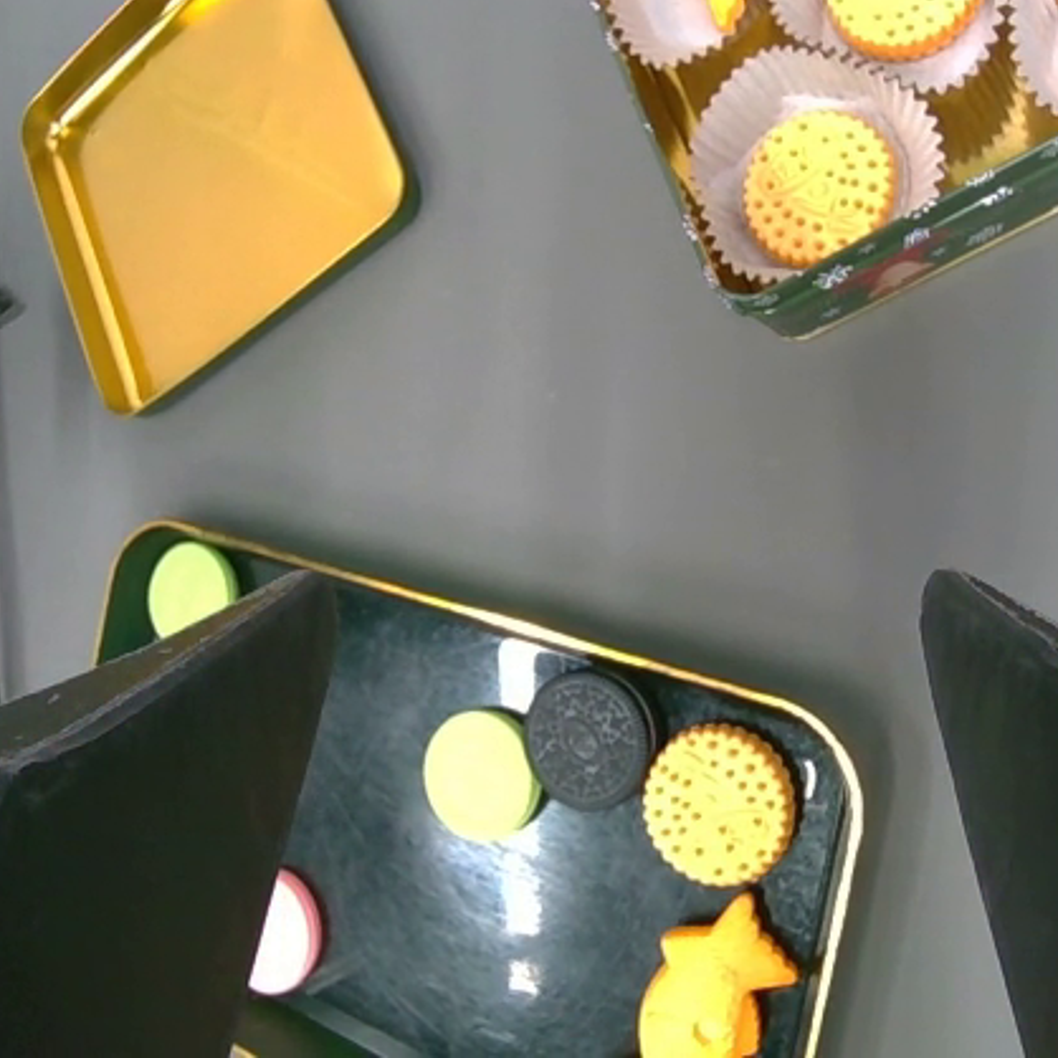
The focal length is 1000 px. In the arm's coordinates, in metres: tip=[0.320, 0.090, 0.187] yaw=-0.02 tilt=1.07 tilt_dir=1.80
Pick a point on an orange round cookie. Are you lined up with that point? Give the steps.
Orange round cookie: at (821, 173)
Spot straight below the gripper: (859, 599)
Gap right in the picture ~ -0.003 m
Gap up in the picture ~ 0.129 m
Picture right, in the arm's axes = (cos(yaw), sin(yaw)) = (cos(-0.02), sin(-0.02)) = (1.000, -0.020)
Picture up, in the arm's axes = (-sin(yaw), cos(yaw)) = (0.020, 1.000)
Move = gap right * picture right + gap up * picture up = -0.003 * (1.000, -0.020) + 0.129 * (0.020, 1.000) = (0.000, 0.129) m
New position = tip + move = (0.320, 0.090) + (0.000, 0.129) = (0.320, 0.219) m
Length of the move = sqrt(0.000**2 + 0.129**2) = 0.129 m
Lined up (within 0.02 m)? 0.129 >= 0.02, so no
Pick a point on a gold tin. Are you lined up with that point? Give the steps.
Gold tin: at (213, 160)
Spot straight below the gripper: (859, 599)
Gap right in the picture ~ -0.273 m
Gap up in the picture ~ 0.189 m
Picture right, in the arm's axes = (cos(yaw), sin(yaw)) = (cos(-0.02), sin(-0.02)) = (1.000, -0.020)
Picture up, in the arm's axes = (-sin(yaw), cos(yaw)) = (0.020, 1.000)
Move = gap right * picture right + gap up * picture up = -0.273 * (1.000, -0.020) + 0.189 * (0.020, 1.000) = (-0.269, 0.194) m
New position = tip + move = (0.320, 0.090) + (-0.269, 0.194) = (0.051, 0.284) m
Length of the move = sqrt((-0.269)**2 + 0.194**2) = 0.332 m
Lined up (within 0.02 m)? 0.332 >= 0.02, so no
